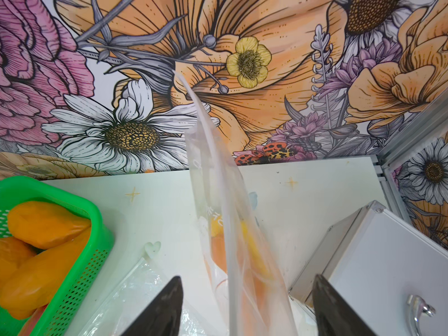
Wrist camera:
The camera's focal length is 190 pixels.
Question: Seen from the camera, to align the gripper with the big mango at x=29, y=291, should I move the gripper right or left?
Answer: Left

Question: Dragging the green basket at x=64, y=303 to the left in the image: away from the centre or toward the centre?
Answer: Away from the centre

